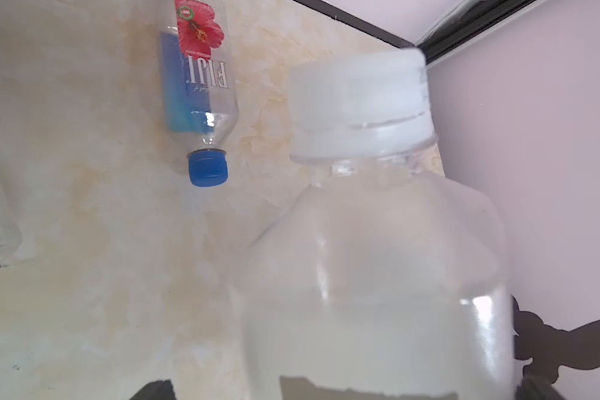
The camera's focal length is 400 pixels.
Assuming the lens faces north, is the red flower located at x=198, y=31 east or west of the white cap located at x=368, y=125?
West
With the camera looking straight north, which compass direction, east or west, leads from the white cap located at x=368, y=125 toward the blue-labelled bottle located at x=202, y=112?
West
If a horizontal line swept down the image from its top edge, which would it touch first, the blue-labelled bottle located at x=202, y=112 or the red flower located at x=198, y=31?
The red flower
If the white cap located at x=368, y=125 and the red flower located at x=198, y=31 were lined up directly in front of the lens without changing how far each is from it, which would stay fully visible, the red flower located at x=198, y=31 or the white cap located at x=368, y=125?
The white cap
